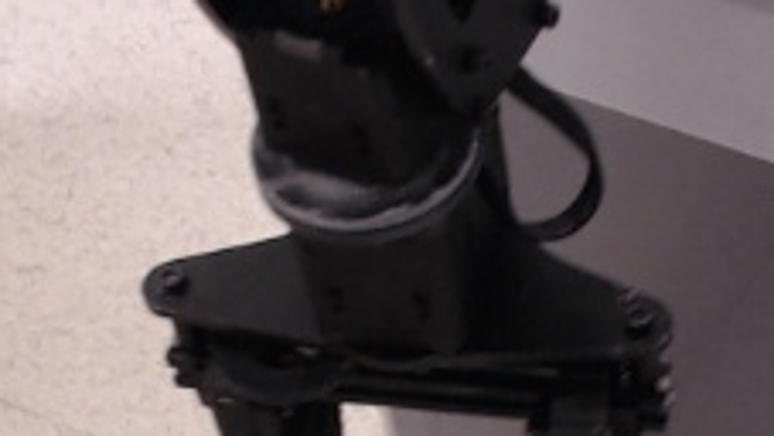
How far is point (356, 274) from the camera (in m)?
0.372
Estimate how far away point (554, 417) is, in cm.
39.6
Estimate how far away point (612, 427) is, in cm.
40.6
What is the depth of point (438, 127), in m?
0.350
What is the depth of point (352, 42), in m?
0.327
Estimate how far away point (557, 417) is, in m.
0.396
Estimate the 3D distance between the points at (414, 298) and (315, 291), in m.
0.019
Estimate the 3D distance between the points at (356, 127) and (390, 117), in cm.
0.8
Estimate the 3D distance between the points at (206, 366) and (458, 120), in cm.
9.3
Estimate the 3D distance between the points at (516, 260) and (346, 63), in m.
0.083
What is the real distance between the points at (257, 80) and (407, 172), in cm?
2.9
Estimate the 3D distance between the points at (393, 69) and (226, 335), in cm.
9.9
